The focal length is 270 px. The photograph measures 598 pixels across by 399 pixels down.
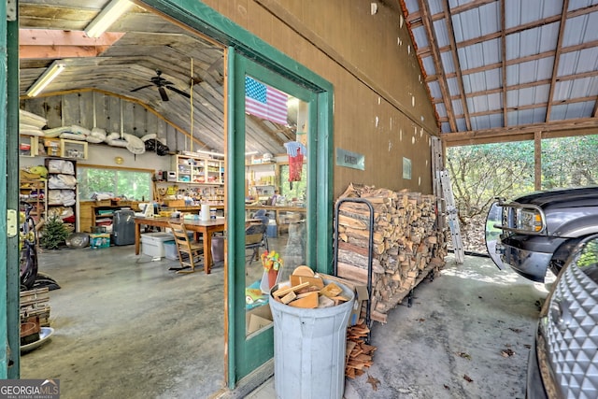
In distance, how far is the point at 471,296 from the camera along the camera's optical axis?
372 cm

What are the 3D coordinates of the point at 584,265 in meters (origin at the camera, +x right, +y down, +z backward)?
(1.10, 0.26, -1.03)

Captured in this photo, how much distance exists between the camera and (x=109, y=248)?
22.3 feet

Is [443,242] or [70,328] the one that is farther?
[443,242]

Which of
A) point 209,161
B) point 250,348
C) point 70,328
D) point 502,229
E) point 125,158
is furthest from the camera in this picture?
point 209,161

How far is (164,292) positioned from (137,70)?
6.32 metres

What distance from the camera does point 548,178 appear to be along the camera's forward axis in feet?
25.4

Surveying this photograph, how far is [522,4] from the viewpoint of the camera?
14.7ft

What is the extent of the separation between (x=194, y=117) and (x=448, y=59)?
8.10 meters

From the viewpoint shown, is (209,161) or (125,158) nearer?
(125,158)

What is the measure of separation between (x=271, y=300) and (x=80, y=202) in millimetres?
8580

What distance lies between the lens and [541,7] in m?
4.47

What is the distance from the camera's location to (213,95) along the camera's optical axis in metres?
8.32

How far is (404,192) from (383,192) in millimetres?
1026

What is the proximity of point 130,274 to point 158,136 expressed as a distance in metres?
6.90

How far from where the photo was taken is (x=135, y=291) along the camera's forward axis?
372 centimetres

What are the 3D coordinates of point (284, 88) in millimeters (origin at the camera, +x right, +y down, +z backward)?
(-127, -974, -2332)

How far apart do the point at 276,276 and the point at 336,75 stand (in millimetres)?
2228

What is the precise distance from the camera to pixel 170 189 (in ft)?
32.5

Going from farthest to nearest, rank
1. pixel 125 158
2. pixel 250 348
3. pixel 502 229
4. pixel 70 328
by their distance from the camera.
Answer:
1. pixel 125 158
2. pixel 502 229
3. pixel 70 328
4. pixel 250 348

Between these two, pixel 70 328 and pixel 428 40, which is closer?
pixel 70 328

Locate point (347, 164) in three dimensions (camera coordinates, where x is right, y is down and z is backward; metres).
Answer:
(0.56, -0.40, -3.11)

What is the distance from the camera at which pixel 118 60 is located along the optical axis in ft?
19.8
